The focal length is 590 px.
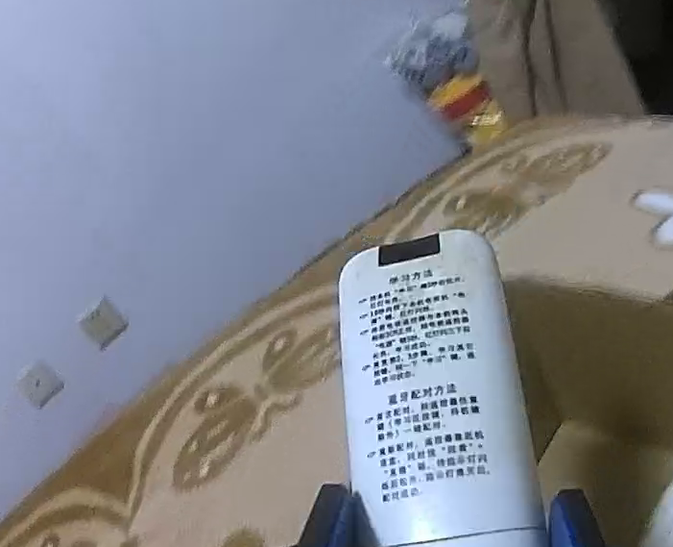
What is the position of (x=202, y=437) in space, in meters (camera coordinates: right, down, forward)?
(-0.113, 0.129, 0.462)

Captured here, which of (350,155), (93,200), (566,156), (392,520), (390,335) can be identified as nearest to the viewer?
(392,520)

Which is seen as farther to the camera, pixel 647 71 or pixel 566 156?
pixel 647 71

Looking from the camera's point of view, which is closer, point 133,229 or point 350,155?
point 133,229

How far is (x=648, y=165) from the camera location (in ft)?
1.463

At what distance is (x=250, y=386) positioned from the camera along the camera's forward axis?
48.2cm

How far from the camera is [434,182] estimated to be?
2.062ft

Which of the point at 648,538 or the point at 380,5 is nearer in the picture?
the point at 648,538

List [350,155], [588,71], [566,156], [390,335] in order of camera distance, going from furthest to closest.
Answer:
[350,155] → [588,71] → [566,156] → [390,335]

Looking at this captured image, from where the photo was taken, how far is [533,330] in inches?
9.85

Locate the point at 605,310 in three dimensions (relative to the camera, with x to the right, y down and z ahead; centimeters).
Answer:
(10.3, 1.3, 21.0)

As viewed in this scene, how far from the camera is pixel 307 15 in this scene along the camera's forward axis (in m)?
1.201

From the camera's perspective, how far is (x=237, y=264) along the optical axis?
51.83 inches

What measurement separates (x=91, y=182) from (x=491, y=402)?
119.9 centimetres

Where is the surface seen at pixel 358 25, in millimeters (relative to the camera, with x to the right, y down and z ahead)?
(30, -551, 1239)

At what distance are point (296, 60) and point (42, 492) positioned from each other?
3.231 ft

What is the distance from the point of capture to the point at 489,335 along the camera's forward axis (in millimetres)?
119

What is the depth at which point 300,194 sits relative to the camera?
1320mm

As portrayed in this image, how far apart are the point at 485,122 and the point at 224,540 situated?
1.079 metres

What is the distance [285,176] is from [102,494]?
91.9 centimetres

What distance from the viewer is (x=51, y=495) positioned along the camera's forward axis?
0.521 meters

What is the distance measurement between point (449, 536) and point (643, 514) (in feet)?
0.609

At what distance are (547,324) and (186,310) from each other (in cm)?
114.8
